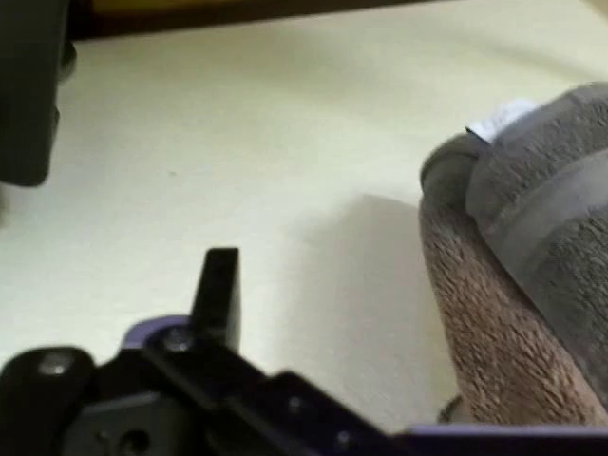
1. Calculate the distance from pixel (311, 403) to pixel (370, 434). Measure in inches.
That's roughly 0.4 inches.
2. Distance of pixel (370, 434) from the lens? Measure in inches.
3.5 inches or so.
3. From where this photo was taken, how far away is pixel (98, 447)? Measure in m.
Its depth is about 0.113 metres.
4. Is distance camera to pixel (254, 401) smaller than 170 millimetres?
Yes
